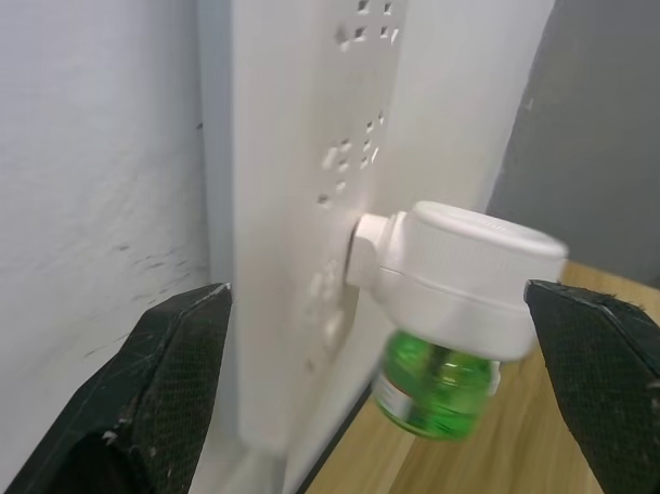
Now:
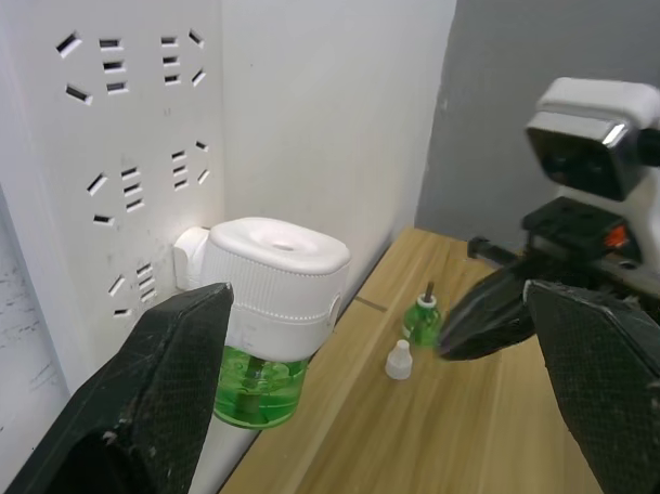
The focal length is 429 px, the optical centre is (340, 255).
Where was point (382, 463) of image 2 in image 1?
[474, 485]
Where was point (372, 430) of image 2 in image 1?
[460, 448]
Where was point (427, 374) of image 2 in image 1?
[515, 391]
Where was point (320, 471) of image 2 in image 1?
[408, 489]
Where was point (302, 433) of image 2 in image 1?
[387, 445]
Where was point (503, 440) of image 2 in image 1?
hidden
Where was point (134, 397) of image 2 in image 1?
on the gripper
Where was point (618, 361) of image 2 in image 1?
on the gripper
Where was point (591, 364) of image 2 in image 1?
on the gripper
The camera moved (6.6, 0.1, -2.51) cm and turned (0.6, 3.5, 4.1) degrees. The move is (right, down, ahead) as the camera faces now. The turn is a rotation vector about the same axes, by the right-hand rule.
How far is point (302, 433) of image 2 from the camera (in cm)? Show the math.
In image 1: (387, 445)
Lens distortion: small
Corrected for the turn = (387, 445) rotated by (-0.6, -3.5, -4.1) degrees = (374, 446)
Shift in x = 374 - 302 = 72 px
Pixels from centre = 374 - 340 = 34 px
Depth = (focal length * move right - pixels from centre * move ahead) / shift = (429 * 6.6 - 34 * (-2.51)) / 72 = (2831.4 - (-85.34)) / 72 = 2916.74 / 72 = 40.5 cm
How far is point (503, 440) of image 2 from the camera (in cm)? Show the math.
In image 1: hidden, so can't triangulate
Depth by eye: about 40.1 cm
